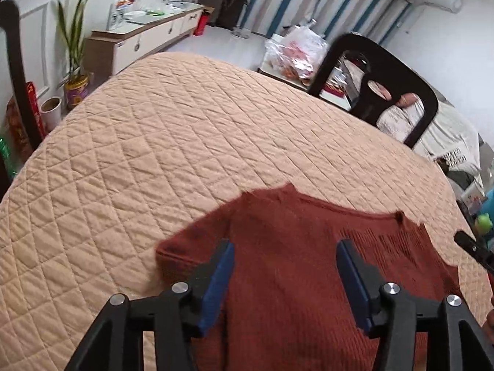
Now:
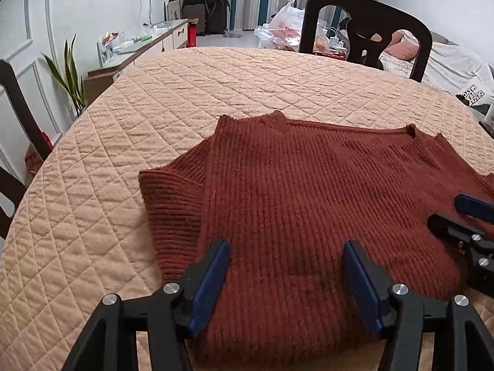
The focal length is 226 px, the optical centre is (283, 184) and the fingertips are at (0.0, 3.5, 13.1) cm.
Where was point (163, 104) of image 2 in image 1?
[172, 133]
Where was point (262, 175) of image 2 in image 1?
[276, 266]
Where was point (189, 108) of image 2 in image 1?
[200, 151]
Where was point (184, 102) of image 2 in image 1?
[195, 139]
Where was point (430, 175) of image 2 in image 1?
[407, 270]
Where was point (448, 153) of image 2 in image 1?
[425, 245]
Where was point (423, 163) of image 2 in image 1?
[404, 256]
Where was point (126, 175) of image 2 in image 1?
[129, 225]
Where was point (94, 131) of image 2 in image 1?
[91, 144]
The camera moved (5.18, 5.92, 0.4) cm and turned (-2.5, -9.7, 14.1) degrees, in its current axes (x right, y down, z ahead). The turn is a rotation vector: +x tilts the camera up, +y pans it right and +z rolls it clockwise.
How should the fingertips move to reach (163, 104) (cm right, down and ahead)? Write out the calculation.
In image 1: (172, 133)
Lens distortion: too large to triangulate
Estimated depth ≈ 23.7 cm
Right of the camera ≈ -14.8 cm
Down from the camera ≈ -9.8 cm
Offset = (right, down, depth) − fingertips = (-14.8, -9.8, 23.7) − (0.0, 3.5, 13.1) = (-14.8, -13.3, 10.6) cm
Between the fingers? no
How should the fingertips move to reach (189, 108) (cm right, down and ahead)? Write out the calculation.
In image 1: (200, 151)
Lens distortion: too large to triangulate
Estimated depth ≈ 23.5 cm
Right of the camera ≈ -10.9 cm
Down from the camera ≈ -8.7 cm
Offset = (right, down, depth) − fingertips = (-10.9, -8.7, 23.5) − (0.0, 3.5, 13.1) = (-10.9, -12.2, 10.4) cm
Between the fingers? no
